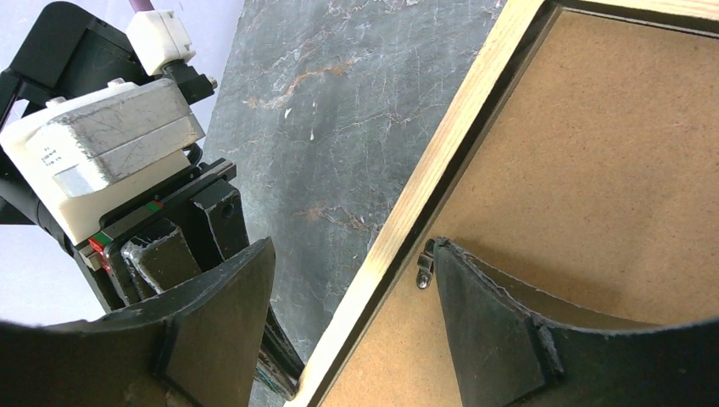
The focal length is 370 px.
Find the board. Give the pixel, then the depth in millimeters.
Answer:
[610, 153], 112 millimeters

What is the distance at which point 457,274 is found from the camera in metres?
0.116

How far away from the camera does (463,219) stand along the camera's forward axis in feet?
0.488

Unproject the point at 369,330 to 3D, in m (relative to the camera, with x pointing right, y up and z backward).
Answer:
(0.006, -0.062, -0.180)

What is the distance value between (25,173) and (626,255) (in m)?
0.195

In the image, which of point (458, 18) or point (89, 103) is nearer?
point (89, 103)

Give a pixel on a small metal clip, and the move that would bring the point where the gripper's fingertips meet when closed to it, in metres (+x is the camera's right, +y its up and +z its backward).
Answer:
(423,270), offset (0.030, -0.012, -0.011)

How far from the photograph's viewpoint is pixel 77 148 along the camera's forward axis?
0.105 metres

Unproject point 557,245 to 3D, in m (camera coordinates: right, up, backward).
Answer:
(0.066, -0.013, -0.121)

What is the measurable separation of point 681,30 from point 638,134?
0.030m

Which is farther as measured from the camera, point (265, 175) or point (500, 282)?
point (265, 175)

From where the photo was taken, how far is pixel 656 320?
0.099 m

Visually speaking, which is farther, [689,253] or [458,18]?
[458,18]

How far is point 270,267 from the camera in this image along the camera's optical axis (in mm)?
139

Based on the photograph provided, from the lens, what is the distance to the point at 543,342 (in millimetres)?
62

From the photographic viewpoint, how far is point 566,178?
121 millimetres

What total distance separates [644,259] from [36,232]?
2.046 ft

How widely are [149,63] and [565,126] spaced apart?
5.96 inches

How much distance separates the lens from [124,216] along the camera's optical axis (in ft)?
0.504
